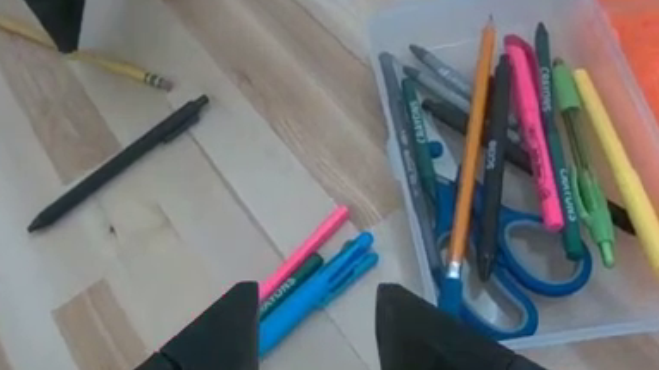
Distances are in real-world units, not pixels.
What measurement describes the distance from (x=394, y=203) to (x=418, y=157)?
31mm

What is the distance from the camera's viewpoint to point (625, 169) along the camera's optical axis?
0.31 meters

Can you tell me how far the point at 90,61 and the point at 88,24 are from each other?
3.9cm

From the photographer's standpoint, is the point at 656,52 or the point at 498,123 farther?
the point at 656,52

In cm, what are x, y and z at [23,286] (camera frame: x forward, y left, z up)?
(32.5, 19.0, -6.3)

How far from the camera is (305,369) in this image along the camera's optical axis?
0.30m

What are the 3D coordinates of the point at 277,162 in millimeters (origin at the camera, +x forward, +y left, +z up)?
(355, 34, 14)

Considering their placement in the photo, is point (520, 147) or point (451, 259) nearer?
point (451, 259)

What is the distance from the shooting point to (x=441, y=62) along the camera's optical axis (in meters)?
0.37

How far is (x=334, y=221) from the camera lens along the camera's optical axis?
329 mm

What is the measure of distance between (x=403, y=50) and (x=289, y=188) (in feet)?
0.40

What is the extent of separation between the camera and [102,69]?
1.312 feet

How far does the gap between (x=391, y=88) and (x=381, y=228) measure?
3.51 inches

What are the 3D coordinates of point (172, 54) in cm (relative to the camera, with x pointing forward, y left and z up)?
(40.2, 11.5, 9.6)

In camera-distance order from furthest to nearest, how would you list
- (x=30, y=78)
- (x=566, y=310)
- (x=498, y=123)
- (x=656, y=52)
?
1. (x=30, y=78)
2. (x=656, y=52)
3. (x=498, y=123)
4. (x=566, y=310)

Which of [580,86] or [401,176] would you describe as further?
[580,86]

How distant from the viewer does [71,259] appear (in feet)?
1.09

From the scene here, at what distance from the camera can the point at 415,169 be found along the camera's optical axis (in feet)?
1.07

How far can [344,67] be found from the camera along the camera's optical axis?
38.6cm

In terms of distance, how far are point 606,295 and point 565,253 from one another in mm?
28

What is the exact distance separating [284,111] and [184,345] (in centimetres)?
30.8

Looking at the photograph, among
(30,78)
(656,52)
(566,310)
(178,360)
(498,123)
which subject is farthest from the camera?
(30,78)

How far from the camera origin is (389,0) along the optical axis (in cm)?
41.1
